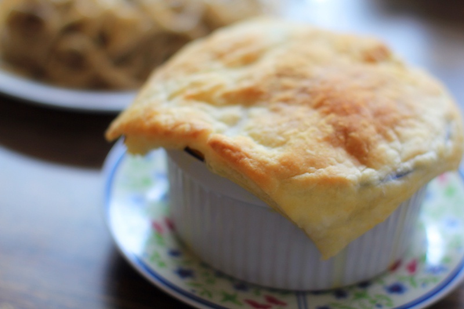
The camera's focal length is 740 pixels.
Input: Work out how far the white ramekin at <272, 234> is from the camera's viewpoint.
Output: approximately 27.5 cm
